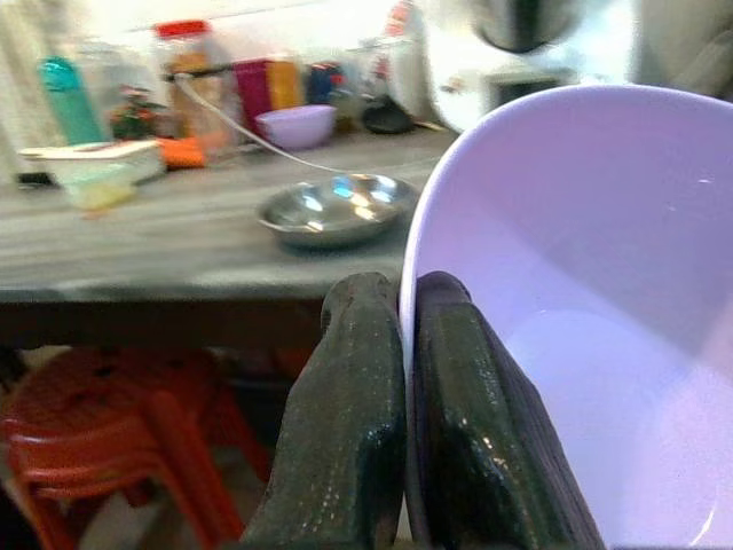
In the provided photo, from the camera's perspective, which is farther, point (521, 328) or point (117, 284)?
point (117, 284)

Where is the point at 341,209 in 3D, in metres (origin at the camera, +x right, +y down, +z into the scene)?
(-0.025, -0.062, 0.494)

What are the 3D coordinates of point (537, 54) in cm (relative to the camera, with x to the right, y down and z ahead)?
(25.1, -31.0, 67.8)

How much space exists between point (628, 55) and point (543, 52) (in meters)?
0.111

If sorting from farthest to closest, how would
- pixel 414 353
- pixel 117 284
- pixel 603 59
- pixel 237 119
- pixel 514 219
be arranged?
pixel 237 119
pixel 603 59
pixel 117 284
pixel 514 219
pixel 414 353

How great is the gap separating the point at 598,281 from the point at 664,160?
3.8 centimetres

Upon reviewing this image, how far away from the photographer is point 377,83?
910 mm

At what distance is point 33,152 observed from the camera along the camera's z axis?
0.881 metres

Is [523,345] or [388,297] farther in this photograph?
[523,345]

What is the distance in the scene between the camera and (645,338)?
137 millimetres

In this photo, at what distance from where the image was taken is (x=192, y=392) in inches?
30.38

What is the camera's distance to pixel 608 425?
0.127m

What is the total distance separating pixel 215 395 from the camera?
841 mm

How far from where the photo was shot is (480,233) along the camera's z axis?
0.119 metres

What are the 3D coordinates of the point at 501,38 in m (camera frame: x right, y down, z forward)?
(0.201, -0.341, 0.692)

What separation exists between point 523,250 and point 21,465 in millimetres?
854

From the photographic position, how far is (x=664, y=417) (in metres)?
0.128

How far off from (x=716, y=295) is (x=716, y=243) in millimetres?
15

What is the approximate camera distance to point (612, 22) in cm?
65.7

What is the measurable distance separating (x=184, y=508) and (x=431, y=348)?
0.860 metres

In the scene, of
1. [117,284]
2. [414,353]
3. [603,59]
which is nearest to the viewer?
[414,353]

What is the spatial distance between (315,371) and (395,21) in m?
0.960

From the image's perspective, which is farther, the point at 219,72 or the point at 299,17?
the point at 299,17
